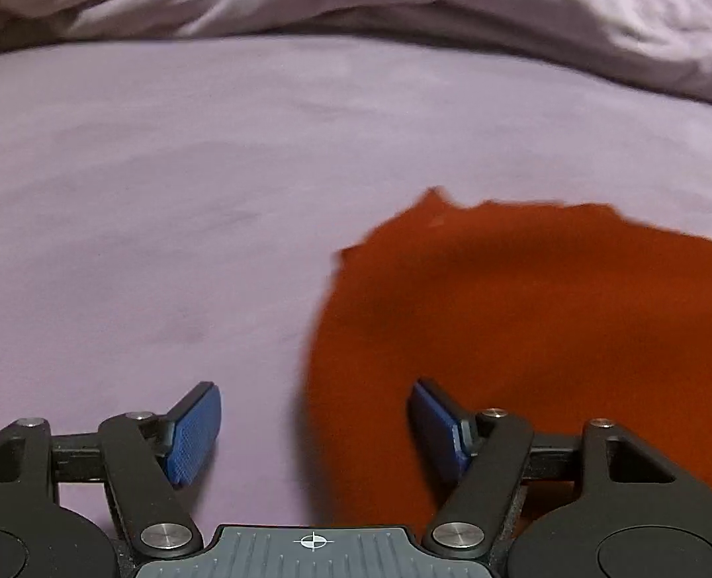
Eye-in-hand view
1. Please tell me the depth of pixel (x=664, y=210) as seen from the camera. (in mm) No need to be exact.
Looks like 291 mm.
2. Going by depth from the camera, is pixel (x=96, y=213) the nearer one relative to pixel (x=561, y=555)? Yes or no?
No
3. Which object has the greater depth, pixel (x=241, y=489) or pixel (x=223, y=216)?
Pixel (x=223, y=216), I'd say.
4. Where along the depth axis is pixel (x=148, y=202), counting from the camera in mm? No need to be exact.
Somewhere near 261 mm.
5. Checking: how far is pixel (x=140, y=332) from my camera right now in mm? No need to be exact.
186 mm or so.
6. I'm wondering how far pixel (x=561, y=555) is from pixel (x=664, y=210). (in mm) No need to be exact.
It comes to 312 mm.
